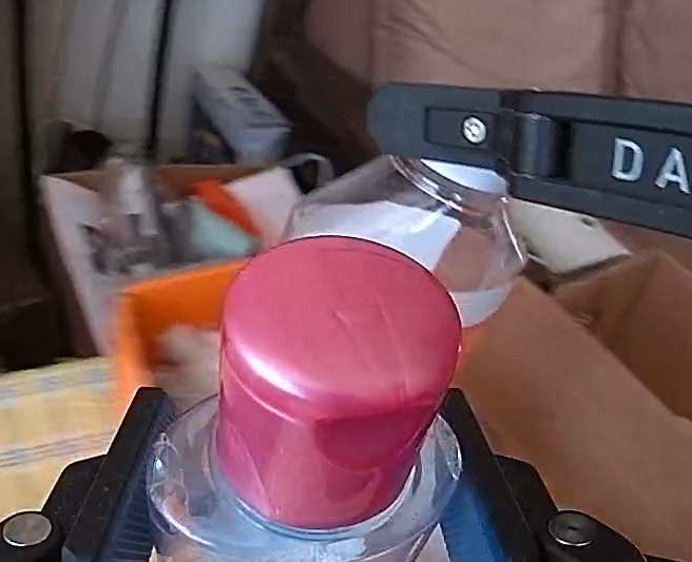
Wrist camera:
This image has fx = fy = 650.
Query: Say the depth of the surface at x=405, y=518. Report lengths in cm.
Result: 8.7 cm
Query: Point to a pink-red cap, then give the depth in cm.
Result: x=340, y=379, 6.3 cm
Query: does the camera sit more than 200 cm from the surface at x=62, y=16
Write 1 for yes and 0 for no.
Result: 0
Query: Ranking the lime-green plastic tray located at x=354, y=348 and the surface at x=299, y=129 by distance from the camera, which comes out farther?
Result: Not in this picture
